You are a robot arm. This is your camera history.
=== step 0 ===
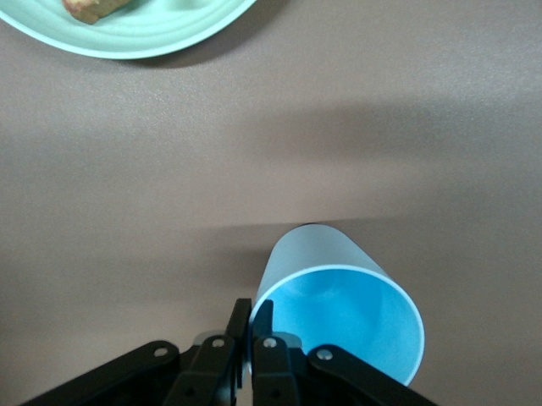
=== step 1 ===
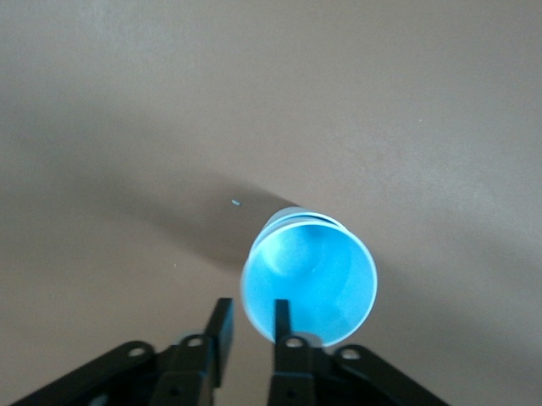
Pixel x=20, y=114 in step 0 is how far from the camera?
Along the camera's viewing axis, pixel x=20, y=114 in step 0 is 19.6cm out.

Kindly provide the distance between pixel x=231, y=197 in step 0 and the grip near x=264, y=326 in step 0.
A straight line from pixel x=231, y=197 in step 0 to the grip near x=264, y=326 in step 0 would be 9.3cm long.

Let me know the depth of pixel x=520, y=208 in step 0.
Pixel x=520, y=208 in step 0 sits 20.2cm from the camera.

